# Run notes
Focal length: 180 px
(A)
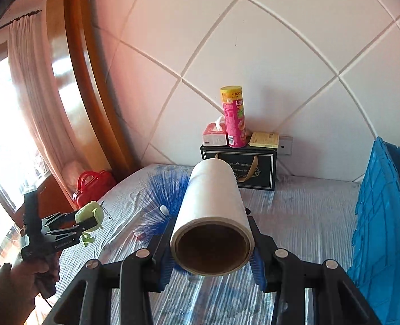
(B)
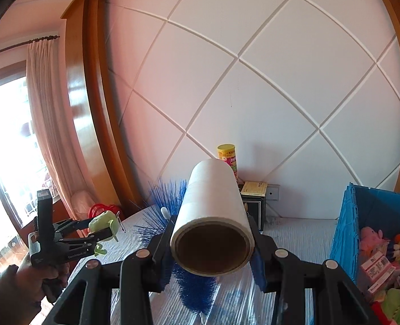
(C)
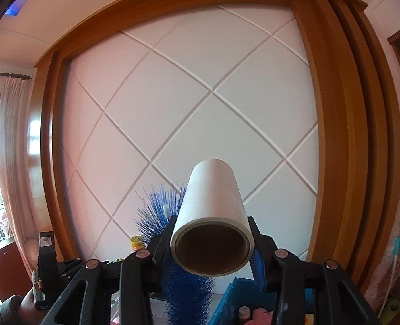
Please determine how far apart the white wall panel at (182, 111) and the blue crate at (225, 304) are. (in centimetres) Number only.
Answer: 76.3
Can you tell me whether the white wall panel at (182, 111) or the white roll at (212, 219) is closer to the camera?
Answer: white roll
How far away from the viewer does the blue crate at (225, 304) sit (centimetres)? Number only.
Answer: 41.0
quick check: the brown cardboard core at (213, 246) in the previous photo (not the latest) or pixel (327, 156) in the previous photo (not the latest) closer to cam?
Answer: brown cardboard core at (213, 246) in the previous photo (not the latest)
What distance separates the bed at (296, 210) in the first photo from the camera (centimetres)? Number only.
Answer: 53.0
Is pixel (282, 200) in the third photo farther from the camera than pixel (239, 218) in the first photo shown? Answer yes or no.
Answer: Yes.
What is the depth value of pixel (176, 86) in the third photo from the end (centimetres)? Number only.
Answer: 69.3
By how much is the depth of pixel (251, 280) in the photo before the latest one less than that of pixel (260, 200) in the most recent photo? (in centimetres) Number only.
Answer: 20.5
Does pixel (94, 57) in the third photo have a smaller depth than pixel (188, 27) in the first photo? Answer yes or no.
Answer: No.
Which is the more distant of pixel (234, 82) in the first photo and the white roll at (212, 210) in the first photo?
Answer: pixel (234, 82) in the first photo
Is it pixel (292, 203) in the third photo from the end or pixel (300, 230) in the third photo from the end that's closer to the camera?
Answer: pixel (300, 230) in the third photo from the end
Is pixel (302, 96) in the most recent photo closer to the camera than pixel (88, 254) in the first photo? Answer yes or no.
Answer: No.
